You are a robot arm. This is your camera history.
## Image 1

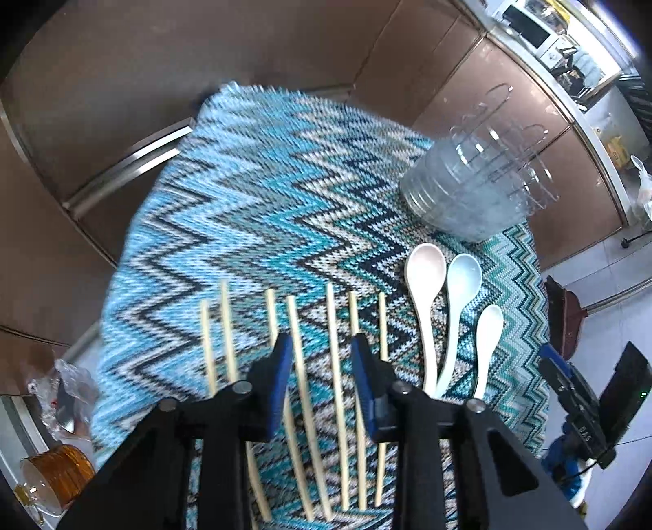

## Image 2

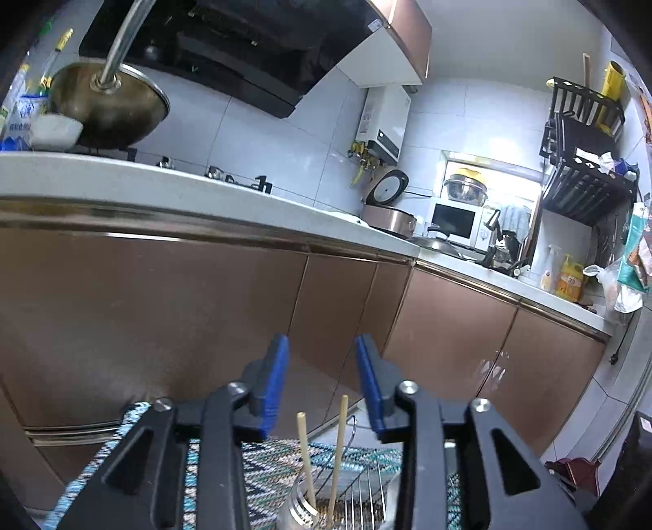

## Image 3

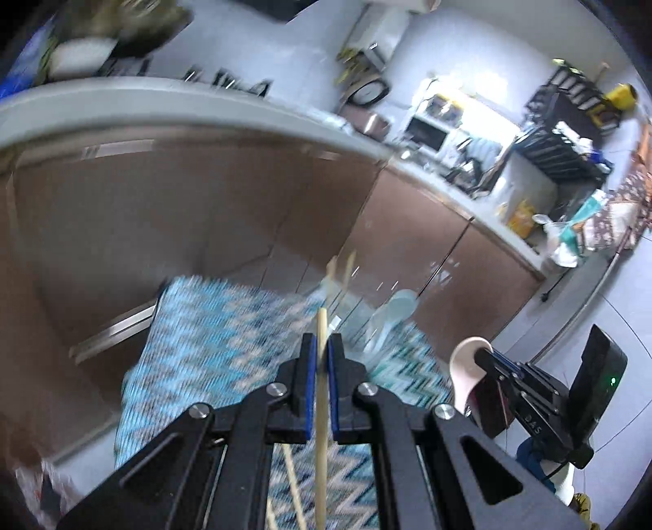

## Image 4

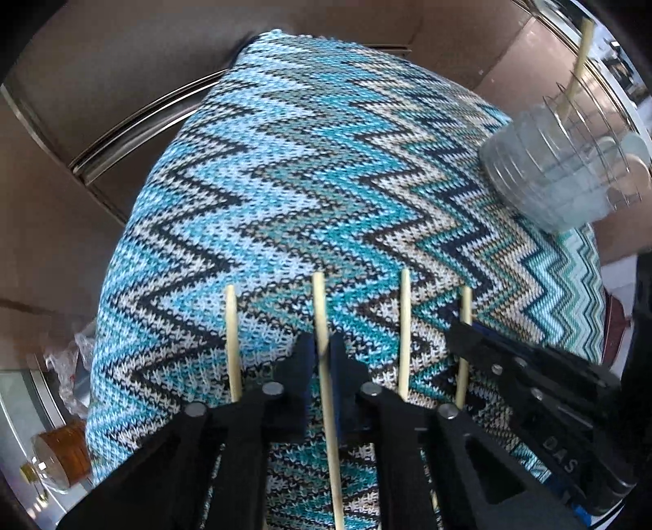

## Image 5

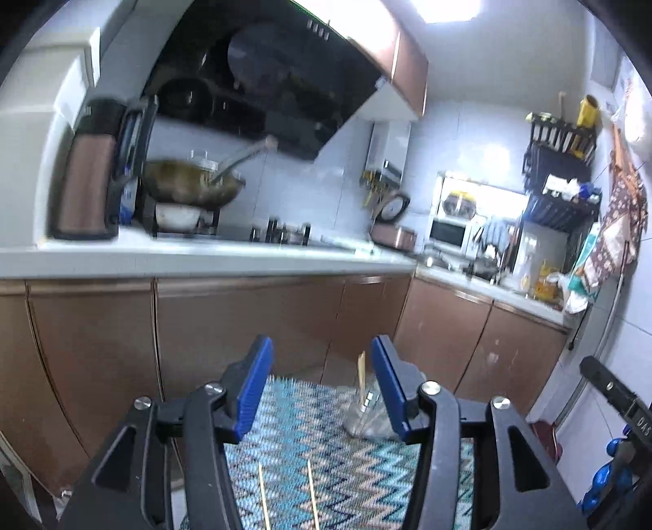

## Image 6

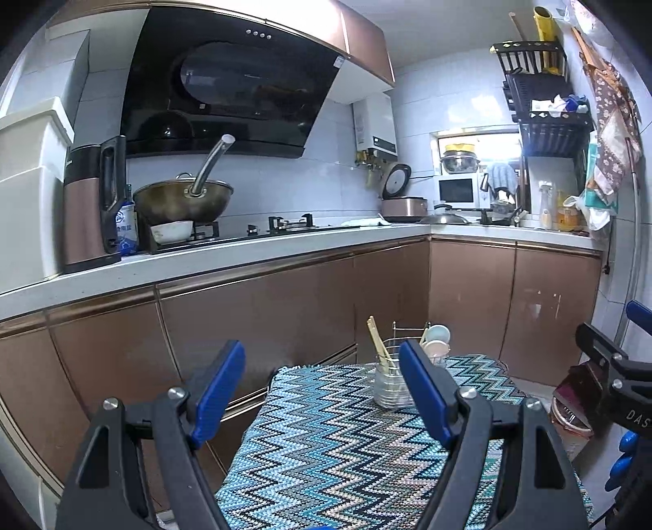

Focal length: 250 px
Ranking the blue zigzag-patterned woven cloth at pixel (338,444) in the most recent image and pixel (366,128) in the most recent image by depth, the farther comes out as pixel (366,128) in the most recent image.
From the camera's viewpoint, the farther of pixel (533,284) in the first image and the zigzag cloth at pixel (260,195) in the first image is pixel (533,284) in the first image.
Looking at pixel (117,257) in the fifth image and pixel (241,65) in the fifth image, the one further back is pixel (241,65) in the fifth image.
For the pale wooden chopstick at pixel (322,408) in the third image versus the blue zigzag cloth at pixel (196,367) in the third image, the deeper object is the blue zigzag cloth.
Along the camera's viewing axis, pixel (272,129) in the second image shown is 0.892 m out.
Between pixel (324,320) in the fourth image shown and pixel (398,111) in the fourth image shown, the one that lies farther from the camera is pixel (398,111) in the fourth image shown.
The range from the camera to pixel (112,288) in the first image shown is 0.143 m.
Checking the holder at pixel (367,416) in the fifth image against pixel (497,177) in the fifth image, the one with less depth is the holder at pixel (367,416) in the fifth image.
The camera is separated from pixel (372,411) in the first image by 0.072 m.
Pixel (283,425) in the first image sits 0.152 m from the camera.
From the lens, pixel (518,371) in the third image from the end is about 0.075 m away.
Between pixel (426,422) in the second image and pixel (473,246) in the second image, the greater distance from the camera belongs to pixel (473,246) in the second image.
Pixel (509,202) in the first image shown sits 0.187 m from the camera.
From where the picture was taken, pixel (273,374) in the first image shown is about 0.088 m away.
